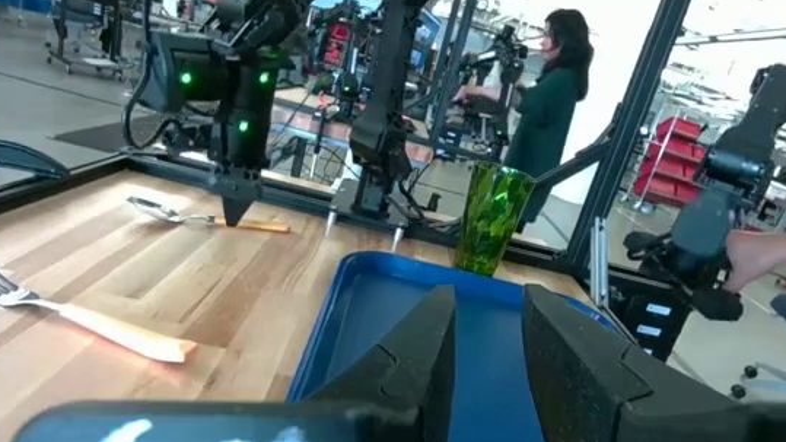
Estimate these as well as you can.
[request] How far ahead of the fingertips is the fork, measured along the gripper's pointing direction?
[reply] 8.0 inches
[request] lateral delta fingertips to the fork
[reply] left by 9.0 inches
[request] In the robot's wrist image, does the tool tip move up or down to aim at the fork?
[reply] down
